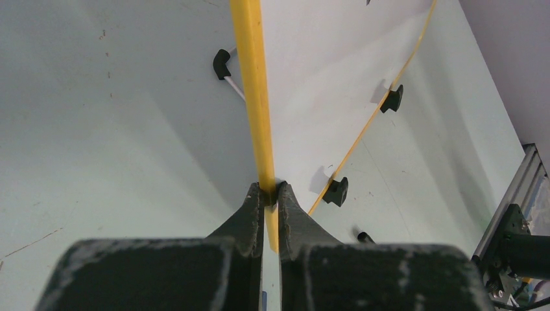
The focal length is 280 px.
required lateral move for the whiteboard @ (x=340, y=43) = Right.
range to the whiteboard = 0.14 metres.
